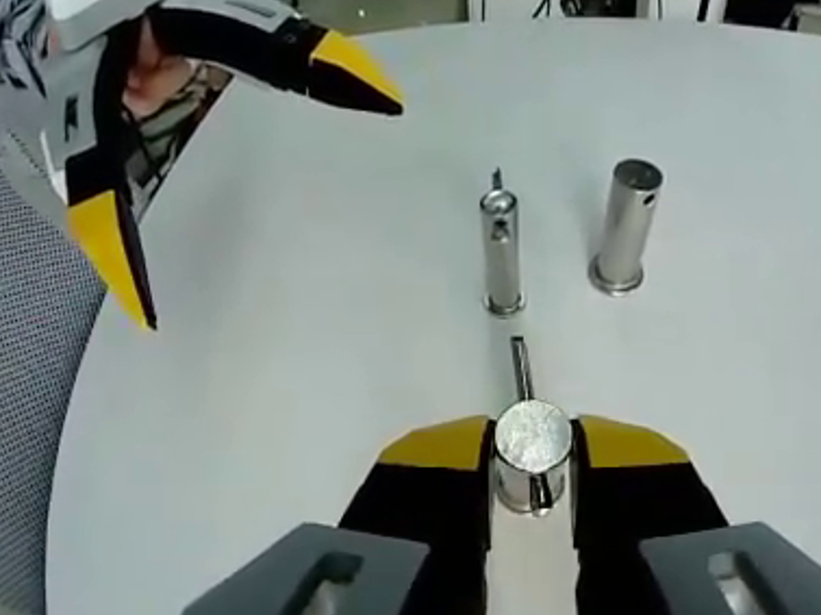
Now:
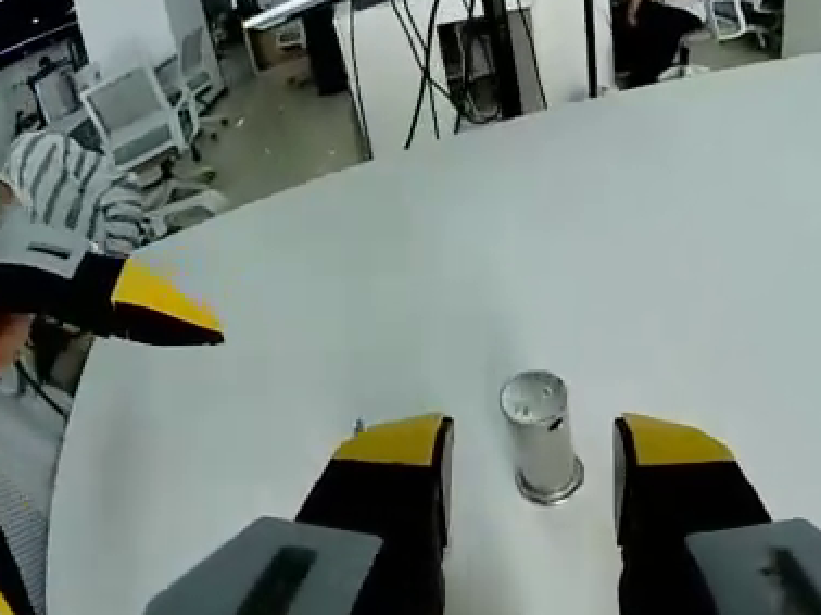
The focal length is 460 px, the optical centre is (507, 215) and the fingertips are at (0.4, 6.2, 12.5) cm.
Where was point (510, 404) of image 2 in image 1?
[620, 173]
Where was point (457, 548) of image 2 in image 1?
[526, 303]
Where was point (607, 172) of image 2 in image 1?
[708, 82]
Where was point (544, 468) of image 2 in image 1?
[618, 258]
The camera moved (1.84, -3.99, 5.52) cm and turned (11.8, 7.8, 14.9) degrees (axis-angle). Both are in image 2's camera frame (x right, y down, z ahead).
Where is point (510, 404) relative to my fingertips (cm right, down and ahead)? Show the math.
In image 1: (620, 173)
Lens distortion: too large to triangulate
Depth ≈ 12.1 cm
Right of the camera ≈ 0.1 cm
Down from the camera ≈ 5.3 cm
Offset = (right, down, depth) - fingertips = (0.1, 5.3, 12.1) - (0.4, 6.2, 12.5) = (-0.3, -0.9, -0.4) cm
Between the fingers? yes
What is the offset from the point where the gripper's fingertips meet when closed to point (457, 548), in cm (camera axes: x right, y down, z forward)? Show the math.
In image 1: (526, 303)
Lens distortion: too large to triangulate
Depth ≈ 13.7 cm
Right of the camera ≈ -1.9 cm
Down from the camera ≈ 12.3 cm
Offset = (right, down, depth) - fingertips = (-1.9, 12.3, 13.7) - (0.4, 6.2, 12.5) = (-2.3, 6.1, 1.2) cm
Between the fingers? no
